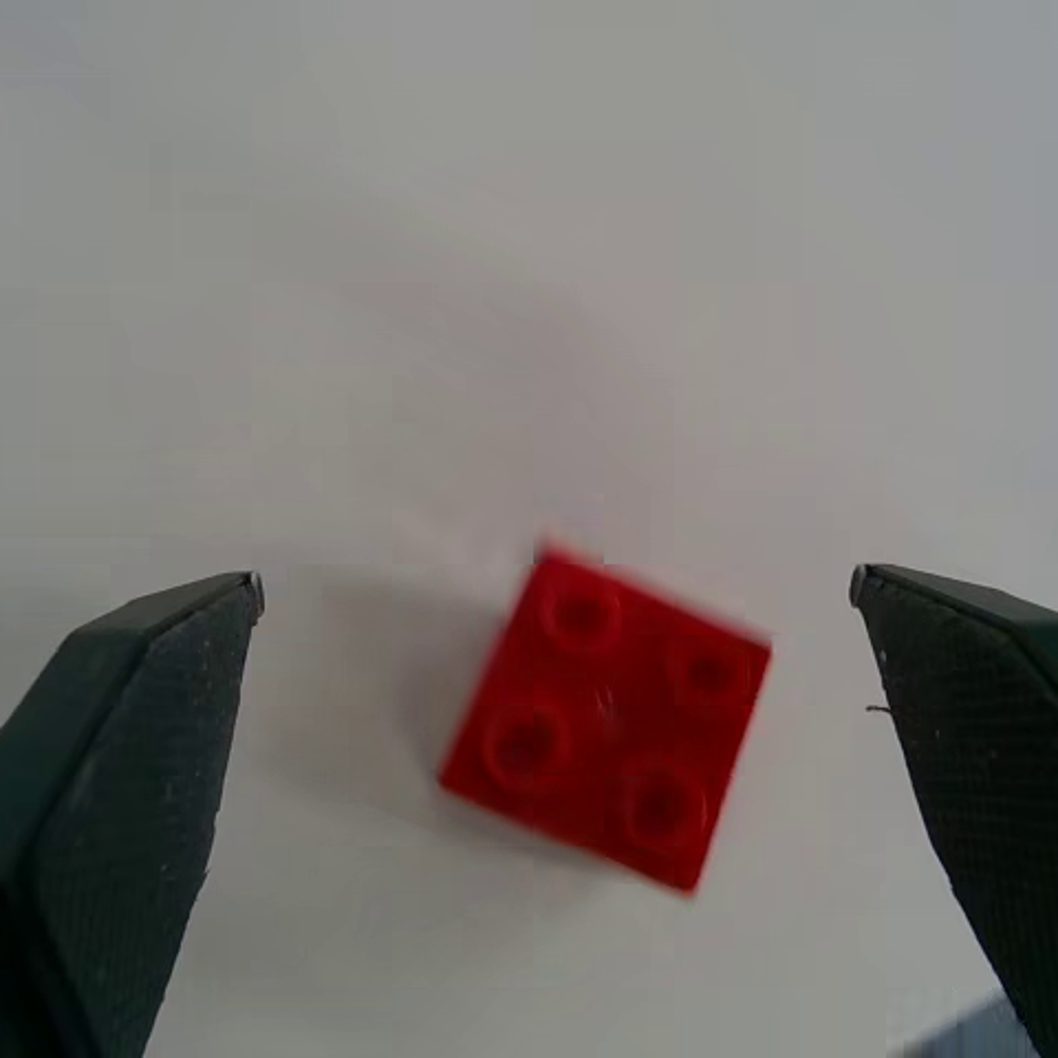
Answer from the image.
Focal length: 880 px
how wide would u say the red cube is 3.1 centimetres
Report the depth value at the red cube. 10.3 centimetres
